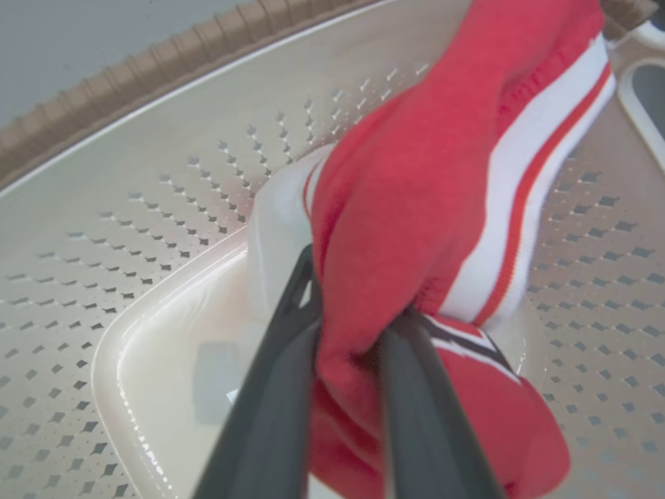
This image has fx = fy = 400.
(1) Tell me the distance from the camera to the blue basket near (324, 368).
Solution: not in frame
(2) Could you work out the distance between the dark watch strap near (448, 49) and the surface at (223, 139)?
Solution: dark watch strap not visible
